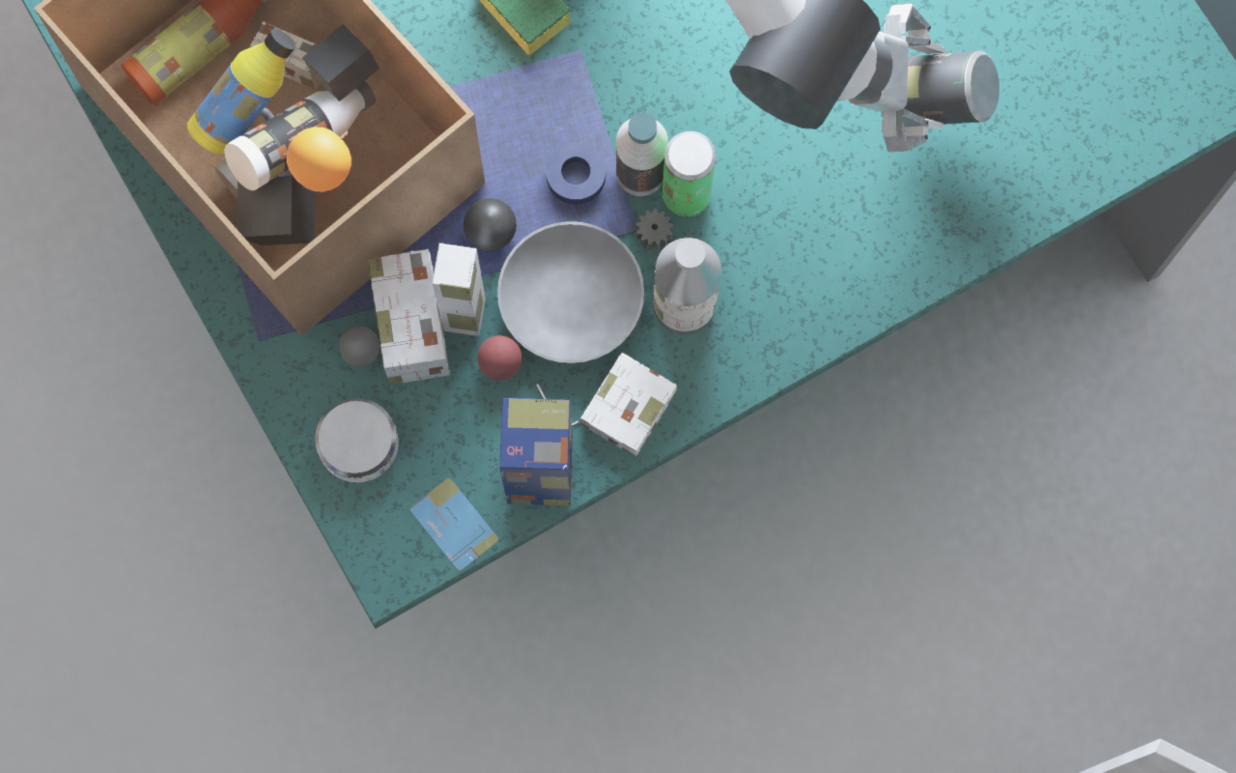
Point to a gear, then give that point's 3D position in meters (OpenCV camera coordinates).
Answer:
[657,234], at (0.042, -0.163, 2.613)

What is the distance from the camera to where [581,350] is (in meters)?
2.588

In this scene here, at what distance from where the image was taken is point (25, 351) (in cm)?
327.6

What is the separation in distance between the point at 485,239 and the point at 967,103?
0.524 metres

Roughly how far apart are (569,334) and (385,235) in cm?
22.6

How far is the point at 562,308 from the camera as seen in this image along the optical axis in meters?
2.609

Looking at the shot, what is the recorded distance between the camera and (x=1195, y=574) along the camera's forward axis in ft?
10.535

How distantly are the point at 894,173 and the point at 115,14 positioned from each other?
2.804ft

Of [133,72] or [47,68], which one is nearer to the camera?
[133,72]

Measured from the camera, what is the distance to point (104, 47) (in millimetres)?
2630

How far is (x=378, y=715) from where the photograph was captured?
3164 mm

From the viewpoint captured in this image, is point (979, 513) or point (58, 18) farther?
point (979, 513)

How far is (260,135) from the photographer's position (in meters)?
2.473

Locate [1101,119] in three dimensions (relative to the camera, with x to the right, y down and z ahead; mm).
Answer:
(530, -293, 2668)

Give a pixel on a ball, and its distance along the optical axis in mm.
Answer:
(490, 224), 2577 mm

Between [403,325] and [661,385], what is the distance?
0.279 m

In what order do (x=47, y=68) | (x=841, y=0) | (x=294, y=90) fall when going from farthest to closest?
(x=47, y=68), (x=294, y=90), (x=841, y=0)

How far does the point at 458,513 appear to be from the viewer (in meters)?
2.563

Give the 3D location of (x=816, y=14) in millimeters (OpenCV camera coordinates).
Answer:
(187, -352, 2297)
